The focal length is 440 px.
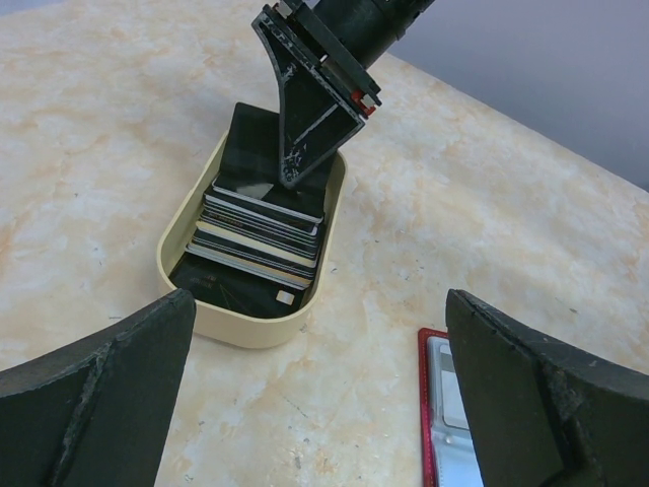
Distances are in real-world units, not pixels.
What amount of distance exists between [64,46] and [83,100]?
0.094 metres

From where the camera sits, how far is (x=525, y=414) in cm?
9.2

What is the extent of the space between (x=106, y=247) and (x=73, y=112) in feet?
0.512

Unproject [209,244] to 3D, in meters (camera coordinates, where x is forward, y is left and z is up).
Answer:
(0.291, 0.077, 0.000)

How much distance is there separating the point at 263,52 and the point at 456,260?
1.121ft

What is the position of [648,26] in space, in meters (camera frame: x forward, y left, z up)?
(0.526, -0.388, 0.259)

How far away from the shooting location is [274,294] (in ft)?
0.956

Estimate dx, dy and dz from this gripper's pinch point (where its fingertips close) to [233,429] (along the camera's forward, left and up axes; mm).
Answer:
(96, 49, -85)

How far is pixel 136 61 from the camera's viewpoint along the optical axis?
0.447m

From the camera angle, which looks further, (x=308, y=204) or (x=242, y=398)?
(x=308, y=204)

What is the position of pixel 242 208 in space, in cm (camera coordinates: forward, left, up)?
(32.1, 6.0, 2.6)

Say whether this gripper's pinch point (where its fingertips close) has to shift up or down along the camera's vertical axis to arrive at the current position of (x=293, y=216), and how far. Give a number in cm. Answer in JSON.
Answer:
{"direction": "up", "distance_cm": 4.0}

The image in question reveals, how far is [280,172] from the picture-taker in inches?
13.41

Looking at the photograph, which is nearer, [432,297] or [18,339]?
[18,339]

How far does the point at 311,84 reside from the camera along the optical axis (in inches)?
12.15

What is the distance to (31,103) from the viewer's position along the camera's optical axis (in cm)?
36.7

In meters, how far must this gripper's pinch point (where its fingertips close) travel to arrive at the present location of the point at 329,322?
0.162

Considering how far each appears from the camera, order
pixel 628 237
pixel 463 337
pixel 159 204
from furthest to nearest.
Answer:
1. pixel 628 237
2. pixel 159 204
3. pixel 463 337

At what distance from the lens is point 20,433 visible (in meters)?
0.063

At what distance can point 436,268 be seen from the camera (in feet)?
1.213

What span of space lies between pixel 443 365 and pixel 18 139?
0.362 m

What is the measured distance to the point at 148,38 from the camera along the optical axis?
482mm

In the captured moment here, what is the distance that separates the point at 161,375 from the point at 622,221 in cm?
53.9

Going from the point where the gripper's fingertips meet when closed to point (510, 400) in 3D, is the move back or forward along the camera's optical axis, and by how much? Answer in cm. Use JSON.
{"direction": "back", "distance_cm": 5.0}

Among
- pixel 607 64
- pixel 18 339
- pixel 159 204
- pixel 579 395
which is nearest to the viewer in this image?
pixel 579 395

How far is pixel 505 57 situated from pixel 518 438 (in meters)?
0.642
